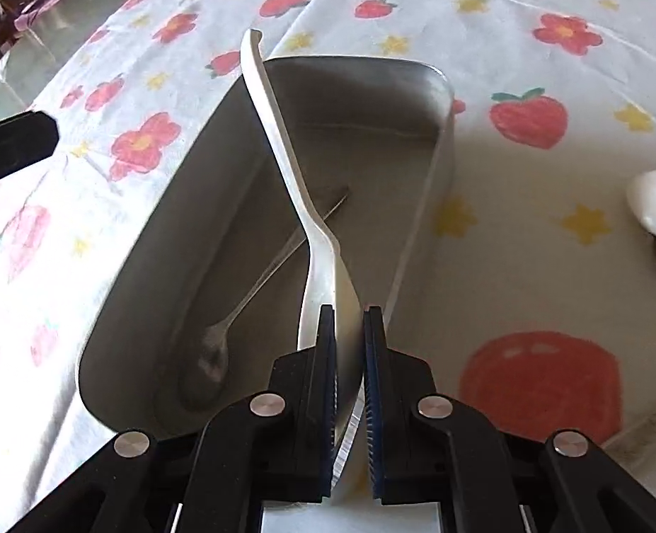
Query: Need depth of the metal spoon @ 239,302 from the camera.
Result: Maybe 22.3 cm.
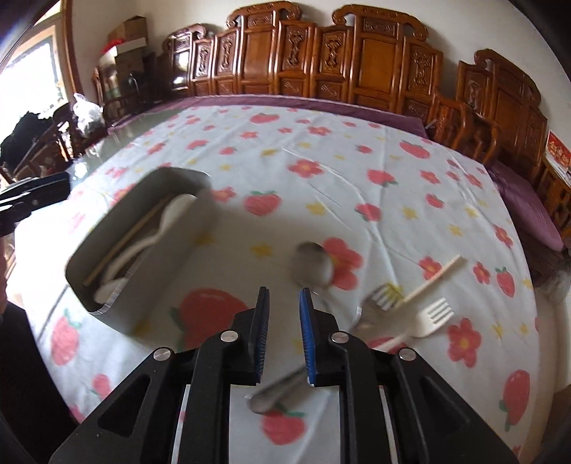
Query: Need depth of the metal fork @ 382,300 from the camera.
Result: Maybe 19.3 cm.
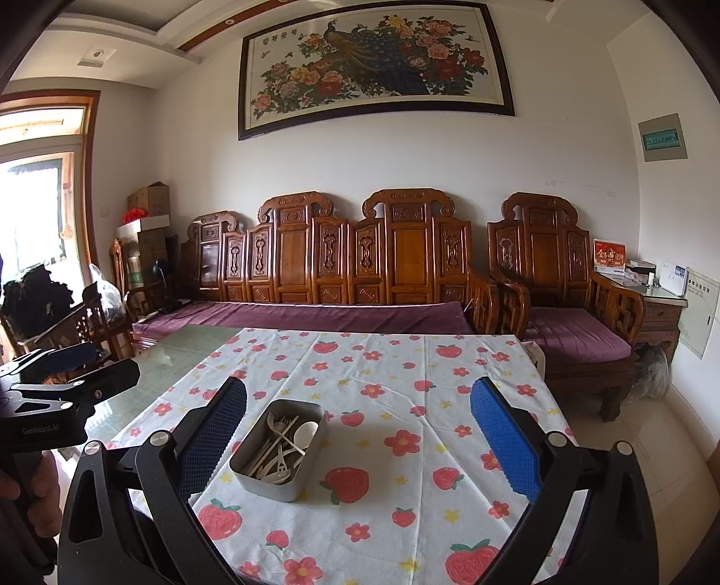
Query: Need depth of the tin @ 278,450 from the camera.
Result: Maybe 43.8 cm.
